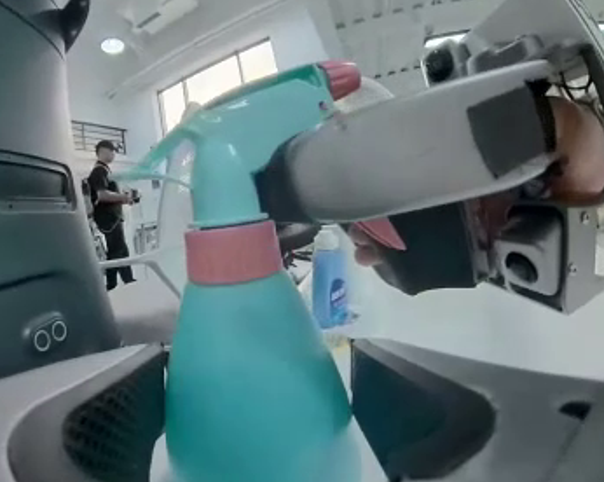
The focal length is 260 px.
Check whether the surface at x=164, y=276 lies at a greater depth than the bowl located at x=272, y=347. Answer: I don't see the bowl anywhere in the frame.
